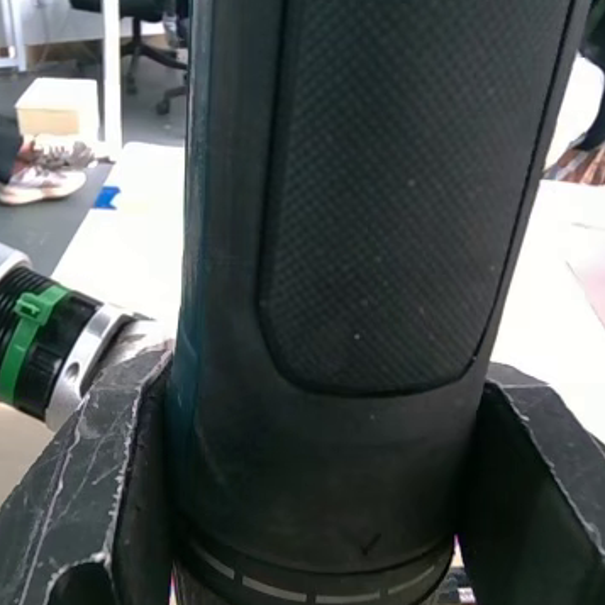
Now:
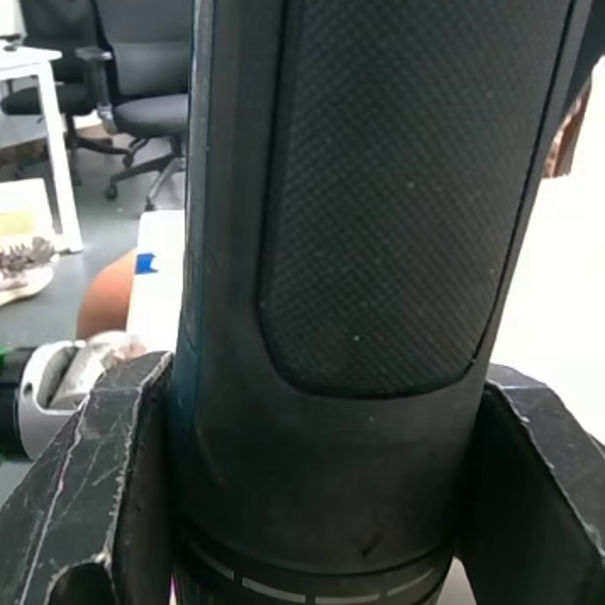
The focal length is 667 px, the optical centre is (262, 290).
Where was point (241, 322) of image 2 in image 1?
on the gripper
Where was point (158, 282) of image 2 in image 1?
[108, 221]
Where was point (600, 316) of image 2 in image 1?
[559, 352]
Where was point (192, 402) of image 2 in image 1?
on the gripper
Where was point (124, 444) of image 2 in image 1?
on the gripper
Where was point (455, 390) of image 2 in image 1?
on the gripper
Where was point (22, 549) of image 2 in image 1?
on the gripper
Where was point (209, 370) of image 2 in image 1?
on the gripper
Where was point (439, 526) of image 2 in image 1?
on the gripper
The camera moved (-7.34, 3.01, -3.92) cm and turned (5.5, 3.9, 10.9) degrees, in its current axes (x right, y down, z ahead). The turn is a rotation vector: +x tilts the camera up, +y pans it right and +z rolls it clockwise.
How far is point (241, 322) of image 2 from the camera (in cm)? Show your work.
In image 1: it moves with the camera, so can't triangulate
Estimated depth ~ 6.3 cm
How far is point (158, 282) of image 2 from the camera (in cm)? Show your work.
In image 1: (108, 221)
Lens distortion: small
Without the rotation = (108, 221) rotated by (-5.5, -3.9, -10.9) degrees = (56, 319)
Disparity in x = 56 - 158 = -102 px
Pixels from centre = 56 - 262 = -206 px
Depth = (focal length * move right - pixels from centre * move ahead) / disparity = (667 * (-7.34) - (-206) * (-3.92)) / (-102) = (-4895.78 - 807.52) / (-102) = -5703.3 / (-102) = 55.9 cm
